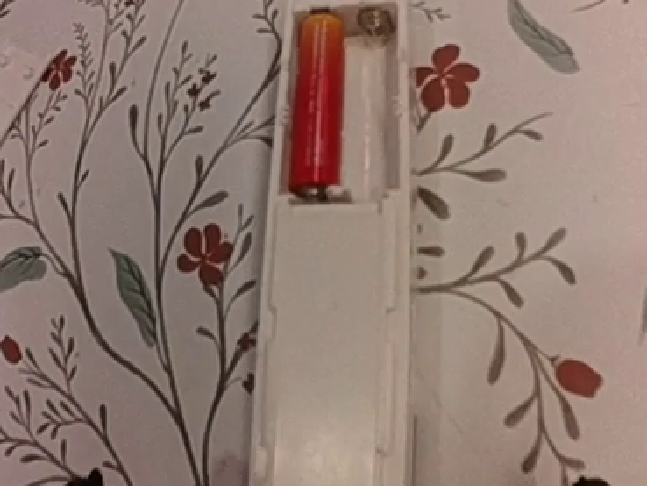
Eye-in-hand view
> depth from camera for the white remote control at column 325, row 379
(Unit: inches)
4.2 inches.
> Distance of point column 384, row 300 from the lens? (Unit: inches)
4.3 inches.
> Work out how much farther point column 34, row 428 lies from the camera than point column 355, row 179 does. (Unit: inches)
1.0 inches.
